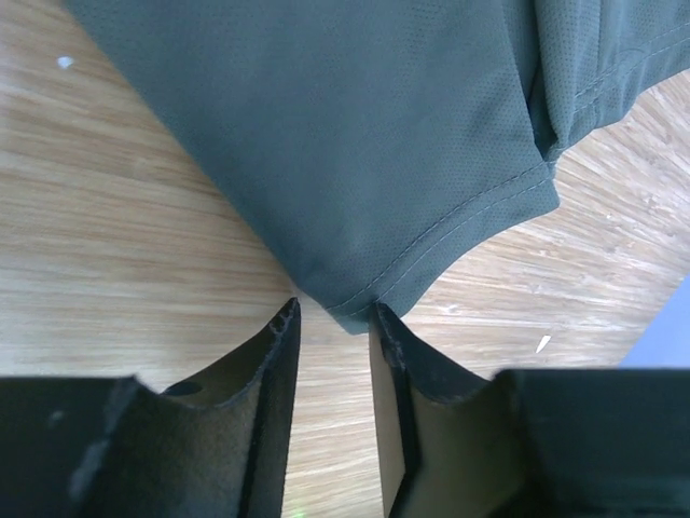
**Question:** Does the ray from the fingers go within 2 centimetres of the cloth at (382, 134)?
**Answer:** No

**Question:** Tell me how far into the scene the cloth sits, measured from the camera. (in centimeters) Roughly is fine.
**Answer:** Approx. 13 centimetres

